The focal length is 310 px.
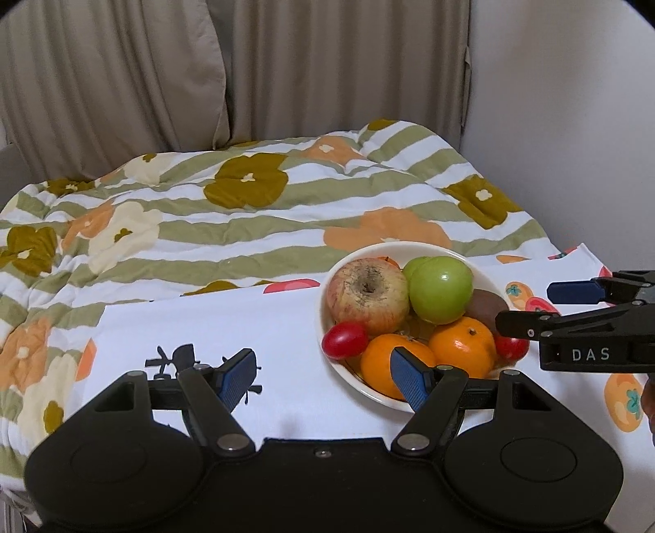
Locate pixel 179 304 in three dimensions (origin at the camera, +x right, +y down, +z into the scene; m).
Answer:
(-0.168, 0.023, 0.330)

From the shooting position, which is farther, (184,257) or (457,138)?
(457,138)

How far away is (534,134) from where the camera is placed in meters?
0.789

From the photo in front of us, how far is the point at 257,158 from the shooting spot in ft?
2.890

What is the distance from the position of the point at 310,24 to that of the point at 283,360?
3.995ft

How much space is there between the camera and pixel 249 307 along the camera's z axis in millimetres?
324

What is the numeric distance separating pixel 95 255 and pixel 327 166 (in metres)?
0.714

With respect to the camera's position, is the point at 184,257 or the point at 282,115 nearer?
the point at 184,257

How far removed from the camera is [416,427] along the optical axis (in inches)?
2.68

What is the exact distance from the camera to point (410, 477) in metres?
0.050

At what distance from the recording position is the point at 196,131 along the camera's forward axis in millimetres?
987

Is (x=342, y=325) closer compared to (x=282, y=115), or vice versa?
(x=342, y=325)

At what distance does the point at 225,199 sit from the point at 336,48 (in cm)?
77.4

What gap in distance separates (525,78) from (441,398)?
3.986 ft

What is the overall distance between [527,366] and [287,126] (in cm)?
122.6

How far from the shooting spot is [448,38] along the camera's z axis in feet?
2.955

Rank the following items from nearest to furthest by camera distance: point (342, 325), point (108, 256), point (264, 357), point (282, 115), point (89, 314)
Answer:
1. point (342, 325)
2. point (264, 357)
3. point (89, 314)
4. point (108, 256)
5. point (282, 115)

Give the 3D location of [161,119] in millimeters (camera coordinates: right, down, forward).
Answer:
(-637, -649, 952)

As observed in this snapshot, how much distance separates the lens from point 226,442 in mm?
61

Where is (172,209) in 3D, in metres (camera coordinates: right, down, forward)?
(-0.427, -0.214, 0.777)

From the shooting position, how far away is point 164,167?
0.966 m

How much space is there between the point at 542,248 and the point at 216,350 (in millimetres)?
703

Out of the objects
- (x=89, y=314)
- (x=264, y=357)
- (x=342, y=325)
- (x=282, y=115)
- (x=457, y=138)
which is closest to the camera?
(x=342, y=325)
